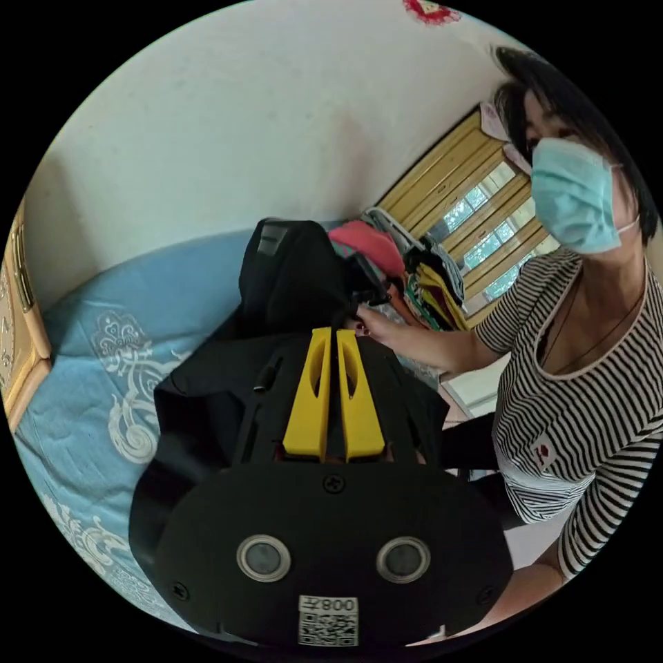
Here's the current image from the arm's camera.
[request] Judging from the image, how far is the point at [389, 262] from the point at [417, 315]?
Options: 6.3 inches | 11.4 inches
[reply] 11.4 inches
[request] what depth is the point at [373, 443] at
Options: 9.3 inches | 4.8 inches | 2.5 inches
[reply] 2.5 inches
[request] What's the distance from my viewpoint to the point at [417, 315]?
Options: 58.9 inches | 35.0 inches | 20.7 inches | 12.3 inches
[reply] 35.0 inches
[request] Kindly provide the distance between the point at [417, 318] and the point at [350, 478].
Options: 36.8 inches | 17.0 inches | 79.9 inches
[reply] 36.8 inches
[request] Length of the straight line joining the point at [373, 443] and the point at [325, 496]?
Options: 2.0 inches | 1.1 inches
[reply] 1.1 inches
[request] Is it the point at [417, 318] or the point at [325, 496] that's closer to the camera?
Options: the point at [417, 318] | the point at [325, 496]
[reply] the point at [325, 496]
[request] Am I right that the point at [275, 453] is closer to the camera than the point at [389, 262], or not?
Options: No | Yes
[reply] Yes
